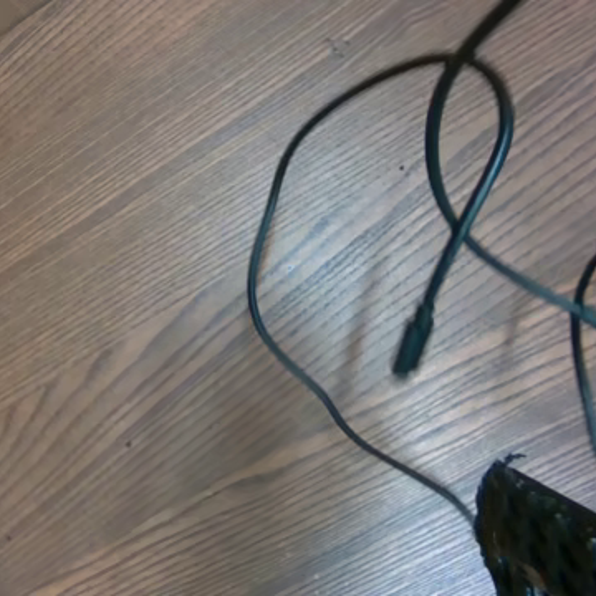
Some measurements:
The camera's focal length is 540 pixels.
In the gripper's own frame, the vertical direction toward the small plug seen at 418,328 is down.
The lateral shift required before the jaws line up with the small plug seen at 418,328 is 13 centimetres to the right.
